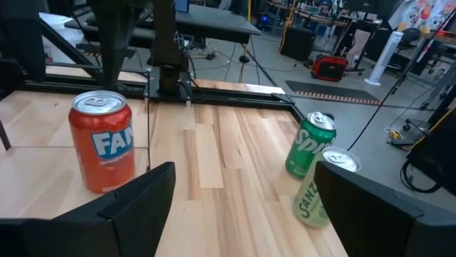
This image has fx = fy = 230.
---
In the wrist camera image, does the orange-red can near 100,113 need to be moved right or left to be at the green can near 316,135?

right

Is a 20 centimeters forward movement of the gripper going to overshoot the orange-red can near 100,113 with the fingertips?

yes

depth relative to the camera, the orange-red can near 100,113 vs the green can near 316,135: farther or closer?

closer

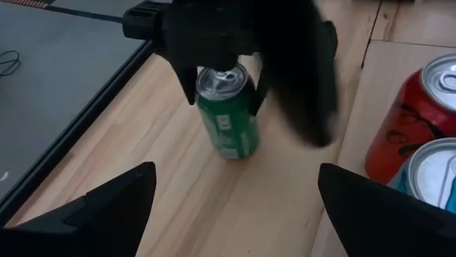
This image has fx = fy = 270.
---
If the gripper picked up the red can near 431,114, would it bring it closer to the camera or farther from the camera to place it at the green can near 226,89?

farther

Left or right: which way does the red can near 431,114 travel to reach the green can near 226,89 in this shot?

left

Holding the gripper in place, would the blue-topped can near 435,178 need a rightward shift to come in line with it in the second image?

no

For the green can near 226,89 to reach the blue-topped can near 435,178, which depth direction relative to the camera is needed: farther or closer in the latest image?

closer

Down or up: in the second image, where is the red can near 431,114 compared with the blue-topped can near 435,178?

up

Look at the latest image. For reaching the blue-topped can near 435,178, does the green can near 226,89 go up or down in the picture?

down

